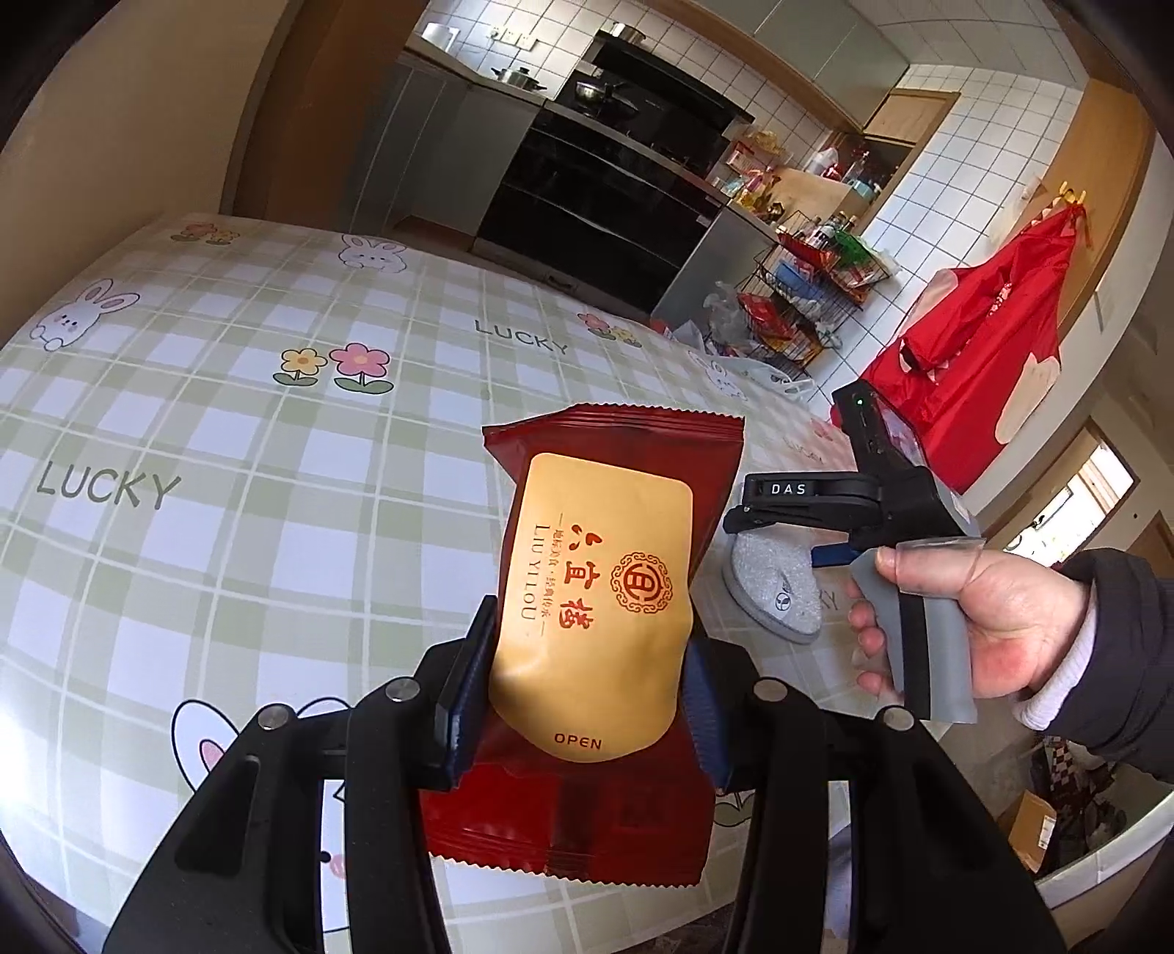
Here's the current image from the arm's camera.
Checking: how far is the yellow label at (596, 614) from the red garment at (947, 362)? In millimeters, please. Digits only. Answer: 1141
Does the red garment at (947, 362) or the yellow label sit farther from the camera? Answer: red garment
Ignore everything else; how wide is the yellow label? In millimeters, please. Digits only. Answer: 43
